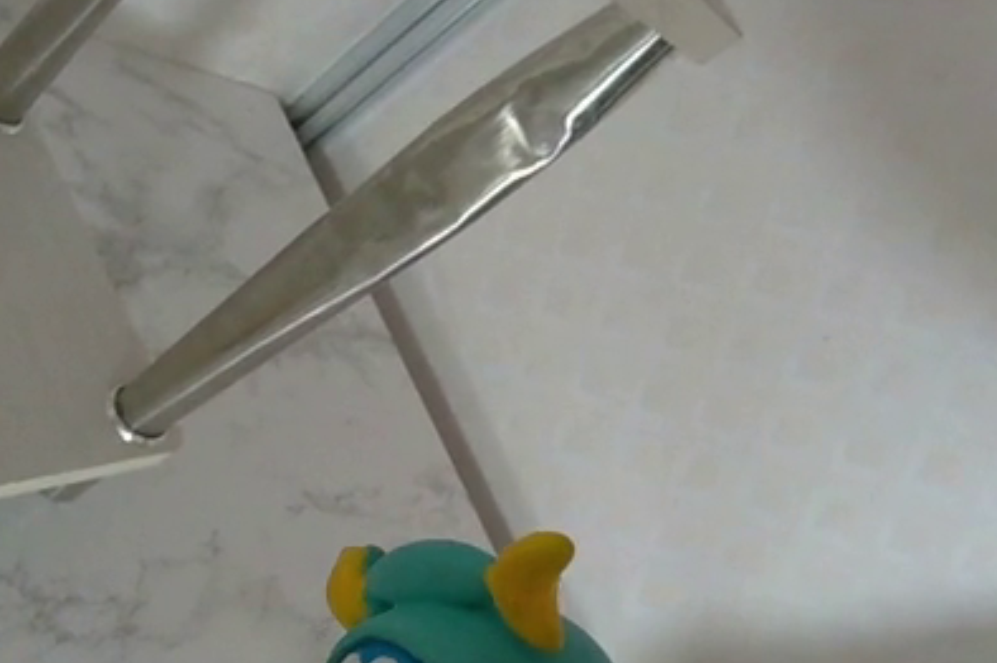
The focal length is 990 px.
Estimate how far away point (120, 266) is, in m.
0.565
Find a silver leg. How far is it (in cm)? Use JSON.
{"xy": [509, 130], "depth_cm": 32.8}
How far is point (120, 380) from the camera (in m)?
0.432
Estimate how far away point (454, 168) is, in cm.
33.9
